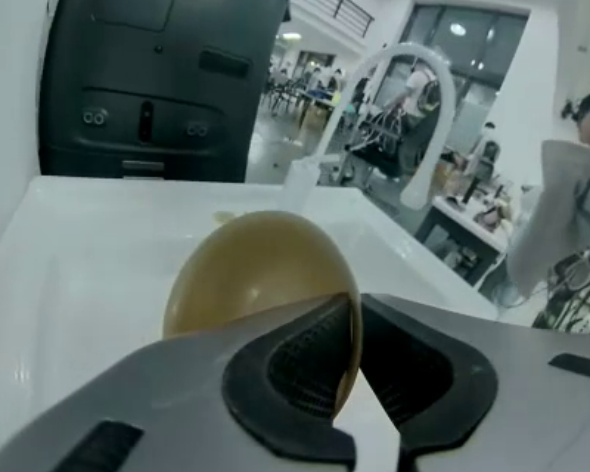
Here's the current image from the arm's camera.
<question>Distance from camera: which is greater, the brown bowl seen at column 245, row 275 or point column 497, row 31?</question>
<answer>Checking the brown bowl seen at column 245, row 275 against point column 497, row 31, the farther from the camera turns out to be point column 497, row 31.</answer>
